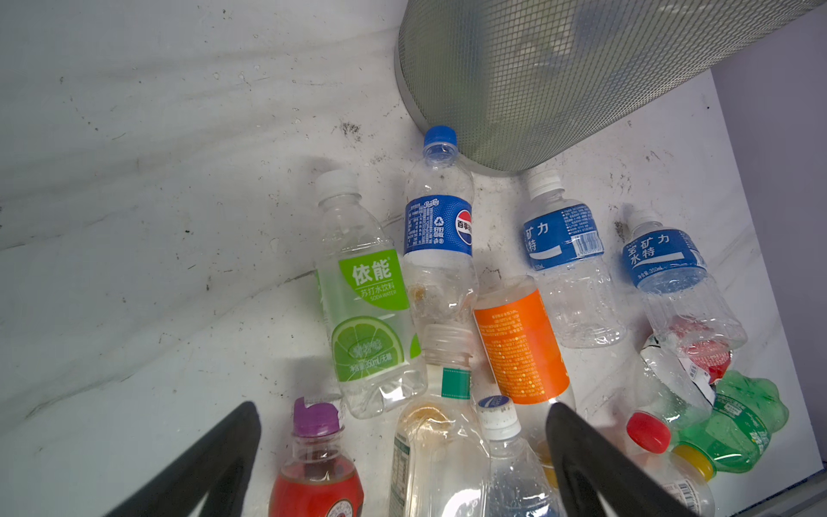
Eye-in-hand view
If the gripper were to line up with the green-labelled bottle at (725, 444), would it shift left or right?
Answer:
right
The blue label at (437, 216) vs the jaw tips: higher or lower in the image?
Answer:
higher
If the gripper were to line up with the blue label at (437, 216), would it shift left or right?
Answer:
right
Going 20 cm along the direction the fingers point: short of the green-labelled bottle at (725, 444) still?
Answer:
no
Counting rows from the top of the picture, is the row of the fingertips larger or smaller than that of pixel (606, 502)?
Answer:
smaller
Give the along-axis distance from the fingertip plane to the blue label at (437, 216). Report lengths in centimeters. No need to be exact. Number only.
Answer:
15
